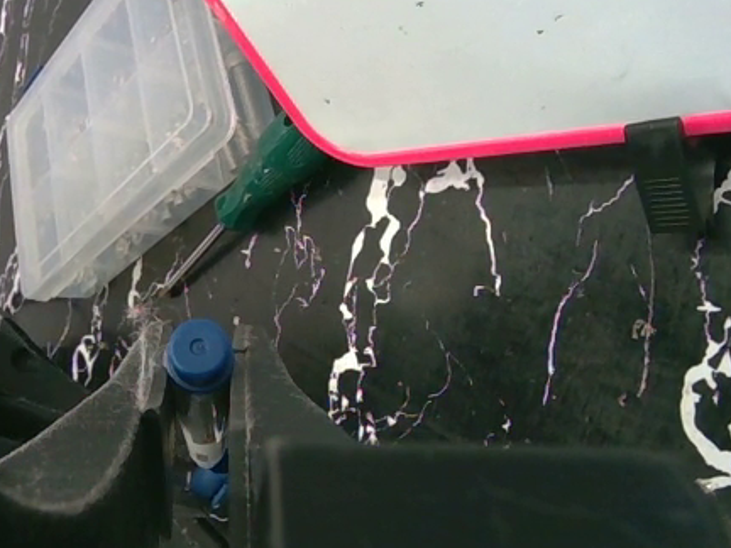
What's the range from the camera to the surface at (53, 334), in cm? 48.0
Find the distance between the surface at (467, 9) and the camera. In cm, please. 20.3
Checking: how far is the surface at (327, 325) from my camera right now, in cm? 31.2
